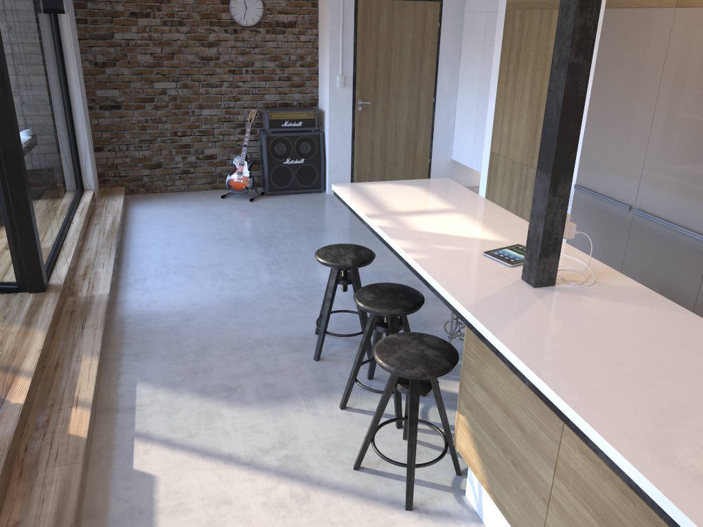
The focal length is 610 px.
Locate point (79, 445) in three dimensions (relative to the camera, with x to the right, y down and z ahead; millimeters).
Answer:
(-1220, 775, 2729)

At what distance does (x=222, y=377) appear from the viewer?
136 inches

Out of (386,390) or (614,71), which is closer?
(386,390)

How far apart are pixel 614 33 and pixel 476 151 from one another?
9.76ft

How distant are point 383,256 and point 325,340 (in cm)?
158

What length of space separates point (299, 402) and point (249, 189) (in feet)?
13.0

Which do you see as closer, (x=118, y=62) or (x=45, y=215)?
(x=45, y=215)

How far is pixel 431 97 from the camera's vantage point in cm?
700

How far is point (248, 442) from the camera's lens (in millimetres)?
2932

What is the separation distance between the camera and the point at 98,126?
6.54 metres

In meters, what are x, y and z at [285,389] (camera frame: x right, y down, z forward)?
(-0.36, 0.64, 3.36)

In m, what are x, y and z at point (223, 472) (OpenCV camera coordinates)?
(-0.58, 0.90, 2.74)

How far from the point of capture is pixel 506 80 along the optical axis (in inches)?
200

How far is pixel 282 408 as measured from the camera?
10.5ft

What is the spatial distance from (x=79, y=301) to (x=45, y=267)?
1.37ft

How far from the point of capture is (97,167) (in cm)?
669

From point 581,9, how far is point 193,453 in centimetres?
244

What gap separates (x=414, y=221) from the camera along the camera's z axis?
3.23 m

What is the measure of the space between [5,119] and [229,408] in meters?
2.15

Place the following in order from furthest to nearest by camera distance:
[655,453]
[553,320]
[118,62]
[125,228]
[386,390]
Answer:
[118,62]
[125,228]
[386,390]
[553,320]
[655,453]

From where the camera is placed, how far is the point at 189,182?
7039mm

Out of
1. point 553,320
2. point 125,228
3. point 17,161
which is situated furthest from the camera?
point 125,228
